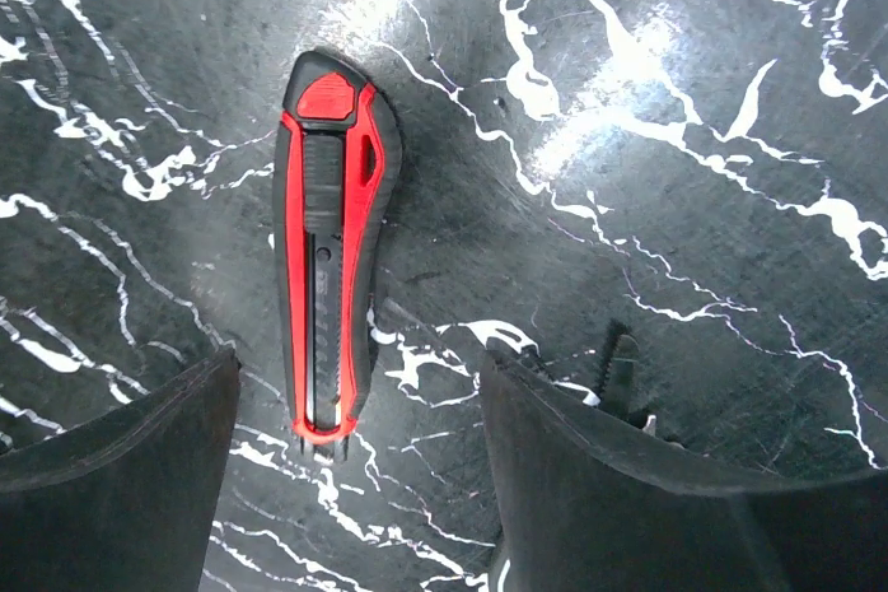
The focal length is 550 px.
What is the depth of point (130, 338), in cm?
23.5
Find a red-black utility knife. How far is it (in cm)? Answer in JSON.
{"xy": [333, 248], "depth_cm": 18.7}
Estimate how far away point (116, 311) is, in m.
0.229
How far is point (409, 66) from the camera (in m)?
0.173
